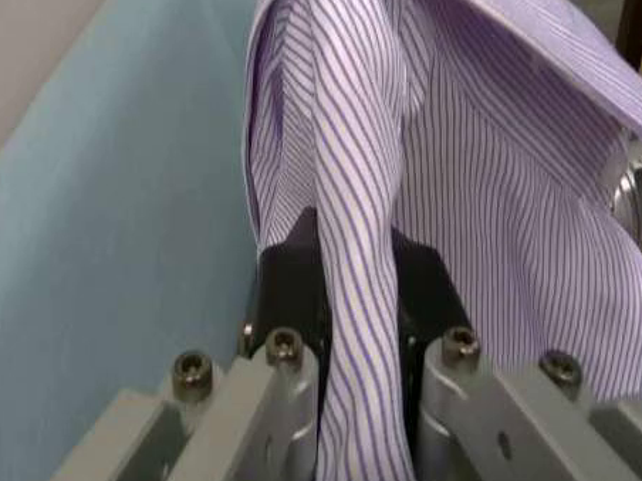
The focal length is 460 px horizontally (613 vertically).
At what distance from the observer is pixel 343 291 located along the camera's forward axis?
0.107 m

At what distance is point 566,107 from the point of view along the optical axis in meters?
0.160

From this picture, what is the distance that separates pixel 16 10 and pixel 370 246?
0.602 metres

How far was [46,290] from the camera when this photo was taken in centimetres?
44.9

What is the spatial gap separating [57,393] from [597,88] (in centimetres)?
49.3

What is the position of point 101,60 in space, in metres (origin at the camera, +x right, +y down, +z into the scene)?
(-0.283, -0.174, 0.577)

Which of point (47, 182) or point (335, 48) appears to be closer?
point (335, 48)

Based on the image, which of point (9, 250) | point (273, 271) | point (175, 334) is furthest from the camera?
point (175, 334)

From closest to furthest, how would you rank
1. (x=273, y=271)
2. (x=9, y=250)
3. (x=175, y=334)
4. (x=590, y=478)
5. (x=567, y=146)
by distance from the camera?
1. (x=590, y=478)
2. (x=273, y=271)
3. (x=567, y=146)
4. (x=9, y=250)
5. (x=175, y=334)

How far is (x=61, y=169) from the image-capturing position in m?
0.492

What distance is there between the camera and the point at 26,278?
1.434 ft

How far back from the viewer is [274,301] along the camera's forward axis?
10.4 cm

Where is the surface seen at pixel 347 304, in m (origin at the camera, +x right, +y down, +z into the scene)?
(0.006, 0.011, 0.106)

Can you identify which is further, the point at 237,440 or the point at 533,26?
the point at 533,26

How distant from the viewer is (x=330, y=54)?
0.120 m

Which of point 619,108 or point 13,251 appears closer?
point 619,108

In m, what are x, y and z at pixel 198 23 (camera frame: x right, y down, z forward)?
(-0.190, -0.251, 0.701)

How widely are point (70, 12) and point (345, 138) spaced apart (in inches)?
25.07

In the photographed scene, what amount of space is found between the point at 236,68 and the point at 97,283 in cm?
38.5

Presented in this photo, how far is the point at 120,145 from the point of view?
1.798 feet

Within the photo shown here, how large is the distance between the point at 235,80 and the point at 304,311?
71.4cm

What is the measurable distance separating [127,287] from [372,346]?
0.502 metres

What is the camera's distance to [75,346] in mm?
473
